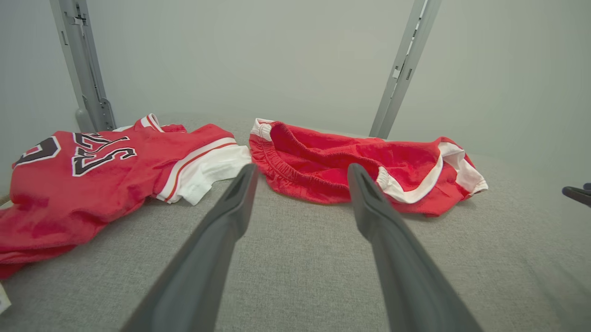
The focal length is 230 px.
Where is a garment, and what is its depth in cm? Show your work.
Position in the image: (323, 157)
Opposite edges: (253, 158), (485, 181)
Size in pixels = sqrt((485 - 253)^2 + (181 - 158)^2) = 233 px
True size: about 33.8 cm
Distance = focal length * true size / size in pixels = 230 * 33.8 / 233 = 33.4 cm
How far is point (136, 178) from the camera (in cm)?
23.1
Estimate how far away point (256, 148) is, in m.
0.33
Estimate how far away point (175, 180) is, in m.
0.26
